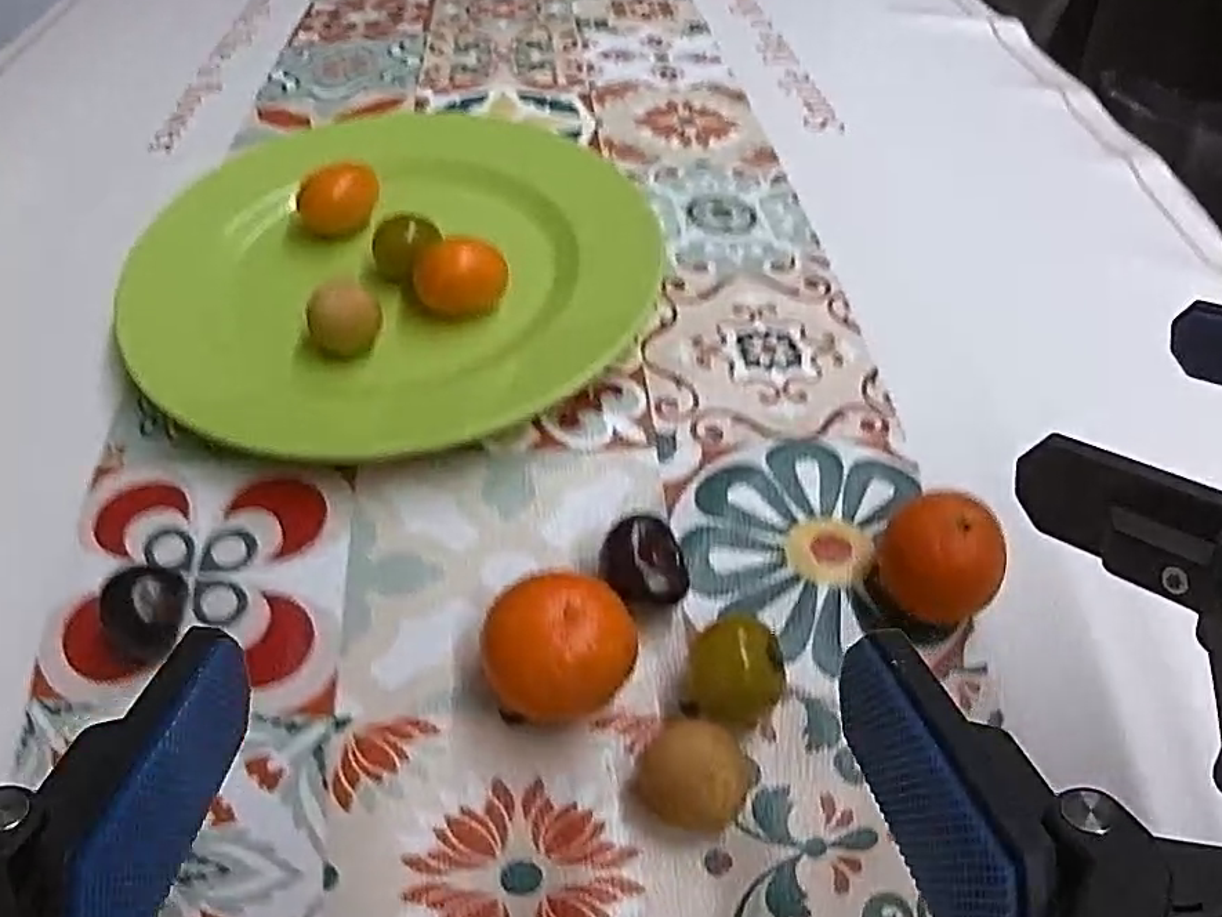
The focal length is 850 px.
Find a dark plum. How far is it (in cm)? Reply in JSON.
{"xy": [645, 560], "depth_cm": 22.7}
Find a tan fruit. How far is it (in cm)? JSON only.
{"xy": [693, 771], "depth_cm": 18.6}
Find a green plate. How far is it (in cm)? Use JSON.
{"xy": [555, 356], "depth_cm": 28.8}
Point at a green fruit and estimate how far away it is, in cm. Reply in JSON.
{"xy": [735, 667], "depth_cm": 20.4}
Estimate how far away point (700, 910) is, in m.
0.180
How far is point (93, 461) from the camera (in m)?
0.277
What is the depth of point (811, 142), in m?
0.431
